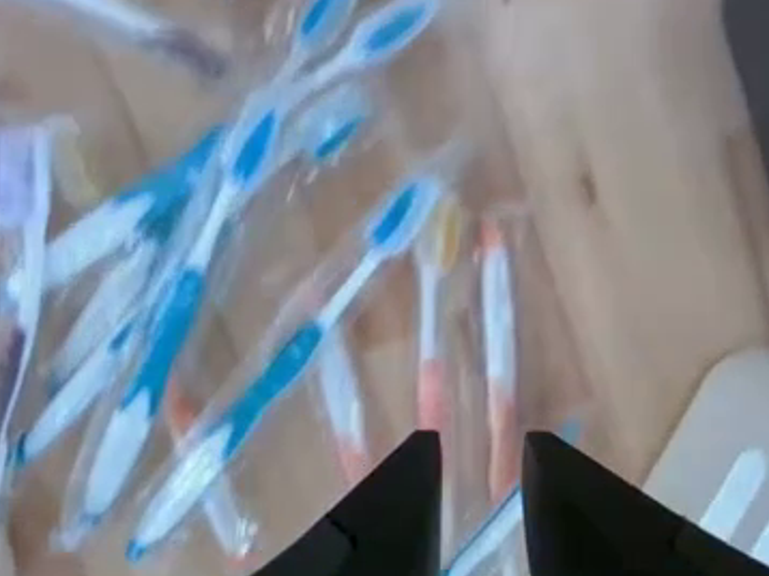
**Question:** Which direction, up or down in its own view, must the hand go to point right at the toothbrush at 404,211?
**Answer:** Nudge it up.

**Question:** Does the TCP fall short of the toothbrush at 404,211 after 10 inches along its heading?
**Answer:** no

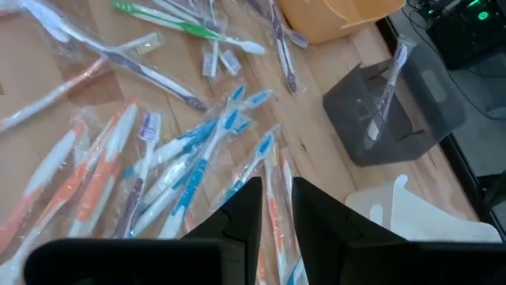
**Question:** Which direction, up or down in its own view, must the hand go to point right at the green-handled toothbrush?
**Answer:** Nudge it up.

**Question:** Does the TCP fall short of the green-handled toothbrush after 20 inches along its heading?
**Answer:** no

